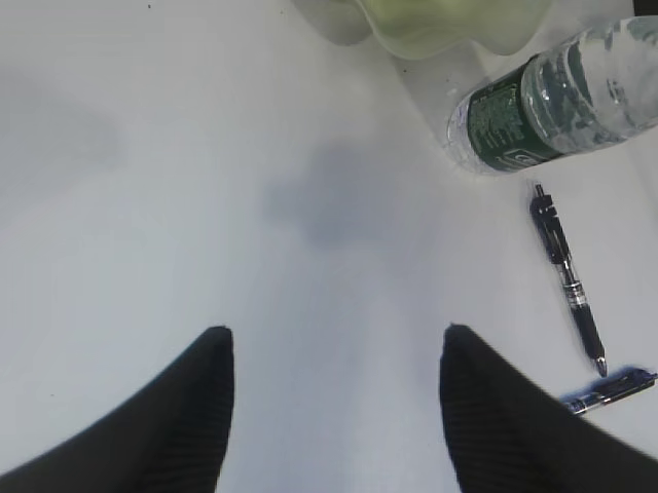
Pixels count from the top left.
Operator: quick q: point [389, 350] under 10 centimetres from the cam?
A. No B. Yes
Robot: A
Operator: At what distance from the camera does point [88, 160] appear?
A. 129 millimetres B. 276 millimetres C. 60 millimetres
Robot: B
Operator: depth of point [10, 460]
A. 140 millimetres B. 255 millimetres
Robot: B
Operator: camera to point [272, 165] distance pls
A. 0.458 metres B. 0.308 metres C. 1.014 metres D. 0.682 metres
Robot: B
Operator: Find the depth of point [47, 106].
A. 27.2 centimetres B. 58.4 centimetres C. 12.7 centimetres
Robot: A
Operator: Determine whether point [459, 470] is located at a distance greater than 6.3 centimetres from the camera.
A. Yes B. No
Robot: A
